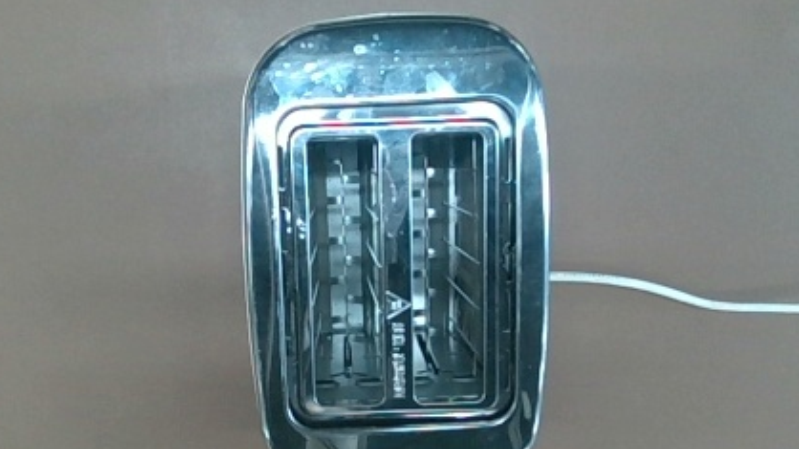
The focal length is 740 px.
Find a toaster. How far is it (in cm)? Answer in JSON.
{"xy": [390, 253], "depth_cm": 37.7}
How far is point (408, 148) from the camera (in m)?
0.366
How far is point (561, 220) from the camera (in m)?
0.551
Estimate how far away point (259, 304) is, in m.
0.382
